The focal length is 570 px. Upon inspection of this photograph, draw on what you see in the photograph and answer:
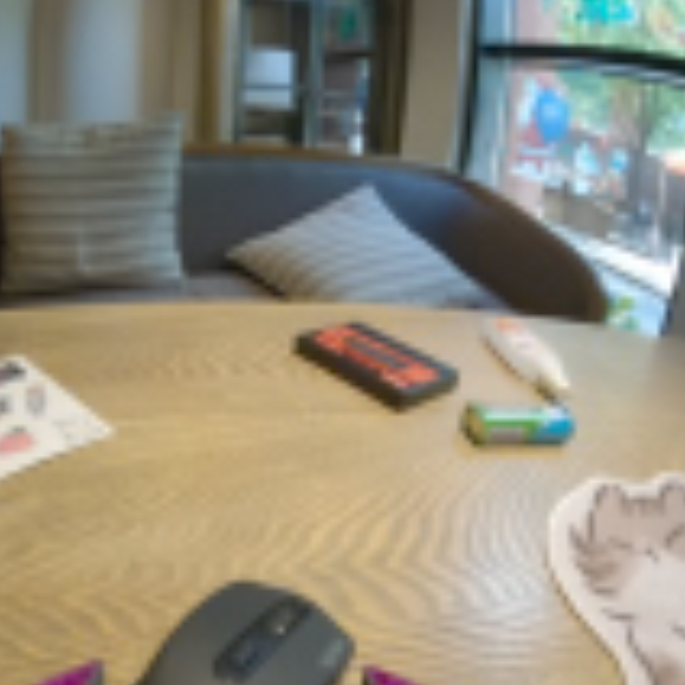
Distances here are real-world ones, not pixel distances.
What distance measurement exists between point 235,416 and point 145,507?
0.360 ft

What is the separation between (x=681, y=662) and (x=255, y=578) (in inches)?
9.36

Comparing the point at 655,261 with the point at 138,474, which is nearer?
the point at 138,474

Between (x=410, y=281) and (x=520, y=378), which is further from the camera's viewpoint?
(x=410, y=281)

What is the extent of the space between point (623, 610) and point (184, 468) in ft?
0.88

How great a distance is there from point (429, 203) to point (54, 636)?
154.5cm

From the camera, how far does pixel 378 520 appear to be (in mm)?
299

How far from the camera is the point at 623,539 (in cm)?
31.6

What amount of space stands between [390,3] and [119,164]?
1724 mm

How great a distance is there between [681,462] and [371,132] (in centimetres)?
236.7

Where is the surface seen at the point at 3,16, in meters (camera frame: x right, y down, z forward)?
(-1.338, -1.571, 1.844)

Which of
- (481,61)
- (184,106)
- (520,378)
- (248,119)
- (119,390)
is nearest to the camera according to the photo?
(119,390)

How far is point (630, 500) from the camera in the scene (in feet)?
1.18

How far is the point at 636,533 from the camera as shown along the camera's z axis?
32.5 centimetres

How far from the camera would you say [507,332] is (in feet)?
1.87

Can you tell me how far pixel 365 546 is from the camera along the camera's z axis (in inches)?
10.95

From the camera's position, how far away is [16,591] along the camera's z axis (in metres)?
0.20

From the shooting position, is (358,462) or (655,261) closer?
(358,462)

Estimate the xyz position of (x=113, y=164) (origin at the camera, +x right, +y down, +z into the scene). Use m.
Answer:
(-0.494, -0.430, 1.180)

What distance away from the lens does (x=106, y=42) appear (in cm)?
206.5

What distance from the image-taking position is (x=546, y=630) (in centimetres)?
24.1

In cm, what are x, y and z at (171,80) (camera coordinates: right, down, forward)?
(-69.3, -122.5, 228.9)

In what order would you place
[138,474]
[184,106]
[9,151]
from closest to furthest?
[138,474], [9,151], [184,106]
